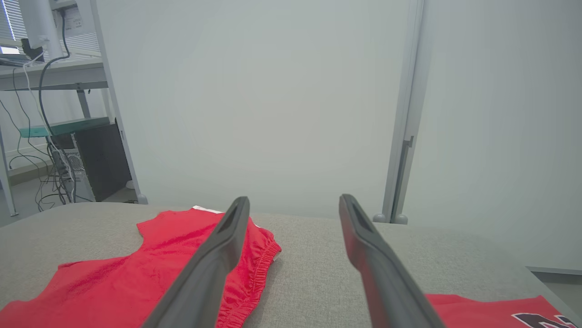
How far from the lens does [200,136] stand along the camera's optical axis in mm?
809

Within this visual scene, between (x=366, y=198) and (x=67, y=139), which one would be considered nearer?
(x=366, y=198)

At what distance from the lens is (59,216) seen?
508 mm

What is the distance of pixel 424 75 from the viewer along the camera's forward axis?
61.8cm

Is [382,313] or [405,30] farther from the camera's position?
[405,30]

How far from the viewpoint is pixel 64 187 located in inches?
53.69

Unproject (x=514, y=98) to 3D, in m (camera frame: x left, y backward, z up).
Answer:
(-0.619, -0.593, 0.232)

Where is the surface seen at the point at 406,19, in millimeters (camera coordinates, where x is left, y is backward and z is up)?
(-307, -583, 434)

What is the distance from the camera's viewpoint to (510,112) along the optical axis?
1.988ft

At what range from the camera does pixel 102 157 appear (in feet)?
4.940

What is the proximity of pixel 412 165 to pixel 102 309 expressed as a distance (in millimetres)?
788

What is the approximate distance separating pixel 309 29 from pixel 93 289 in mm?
743

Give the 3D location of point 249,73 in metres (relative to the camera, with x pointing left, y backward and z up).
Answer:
(0.132, -0.701, 0.344)

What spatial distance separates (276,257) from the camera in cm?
34.1

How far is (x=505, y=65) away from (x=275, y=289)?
2.621 ft

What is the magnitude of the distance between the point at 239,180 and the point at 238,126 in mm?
198

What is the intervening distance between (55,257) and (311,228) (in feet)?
1.451

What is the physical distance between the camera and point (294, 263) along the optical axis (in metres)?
0.341

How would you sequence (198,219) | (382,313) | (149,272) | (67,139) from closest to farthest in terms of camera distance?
1. (382,313)
2. (149,272)
3. (198,219)
4. (67,139)

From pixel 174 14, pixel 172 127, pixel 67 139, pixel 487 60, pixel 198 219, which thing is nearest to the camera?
pixel 198 219

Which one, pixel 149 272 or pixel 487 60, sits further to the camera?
pixel 487 60

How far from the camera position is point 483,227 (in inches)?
29.08

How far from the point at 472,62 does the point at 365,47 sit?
29.0cm
